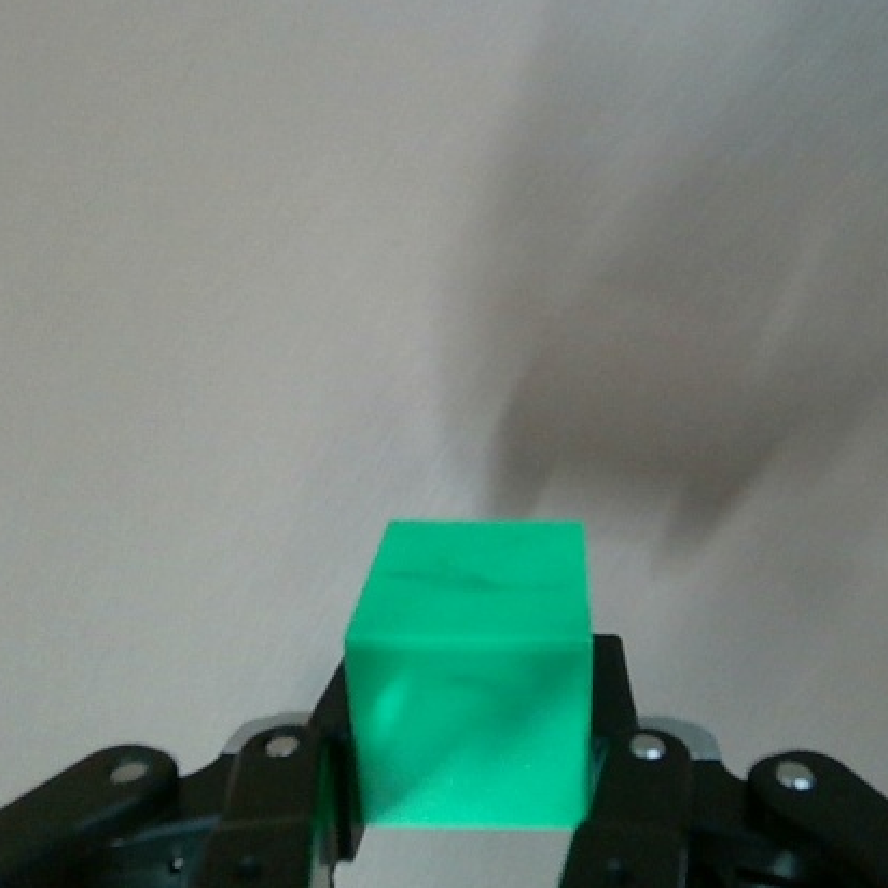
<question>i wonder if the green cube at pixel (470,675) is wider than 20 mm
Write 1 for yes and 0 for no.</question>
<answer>1</answer>
